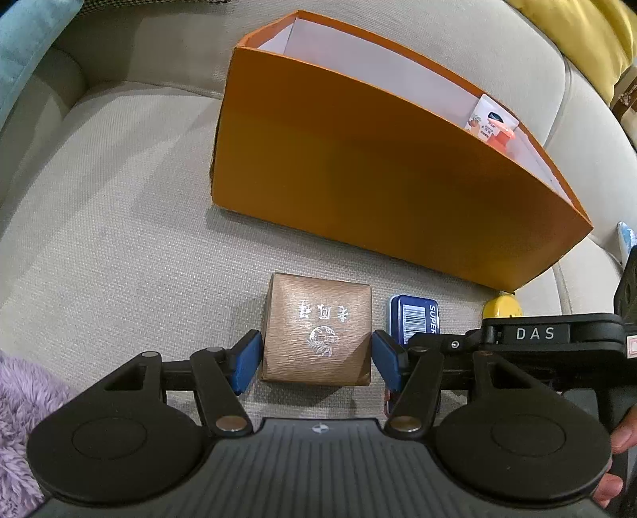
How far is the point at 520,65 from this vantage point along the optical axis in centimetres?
28.0

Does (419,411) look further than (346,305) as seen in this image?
No

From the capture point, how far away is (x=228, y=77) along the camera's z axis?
11.8cm

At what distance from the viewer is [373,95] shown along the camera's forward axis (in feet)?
0.393

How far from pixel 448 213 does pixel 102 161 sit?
0.907 ft

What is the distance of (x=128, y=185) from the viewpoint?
0.640 ft

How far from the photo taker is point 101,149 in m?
0.203

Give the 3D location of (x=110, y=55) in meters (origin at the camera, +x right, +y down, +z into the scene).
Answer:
(-0.269, -0.269, 0.241)

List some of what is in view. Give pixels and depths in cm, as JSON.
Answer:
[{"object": "brown gift box", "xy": [317, 328], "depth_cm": 14.1}, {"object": "small carton", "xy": [491, 125], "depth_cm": 27.8}, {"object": "tall orange box", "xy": [378, 187], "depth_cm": 16.7}, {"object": "beige sofa cushion", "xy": [119, 222], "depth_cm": 18.0}]

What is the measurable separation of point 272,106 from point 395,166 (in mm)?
72

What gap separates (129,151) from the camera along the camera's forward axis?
0.211 meters

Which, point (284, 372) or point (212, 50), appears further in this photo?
point (212, 50)

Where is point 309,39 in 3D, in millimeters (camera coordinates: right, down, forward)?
(-9, -236, 248)

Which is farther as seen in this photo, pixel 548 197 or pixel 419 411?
pixel 548 197

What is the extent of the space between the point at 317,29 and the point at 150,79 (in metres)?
0.210

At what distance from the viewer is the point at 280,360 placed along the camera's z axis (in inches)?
5.23

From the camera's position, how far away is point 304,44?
254 millimetres

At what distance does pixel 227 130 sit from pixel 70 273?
0.473 ft
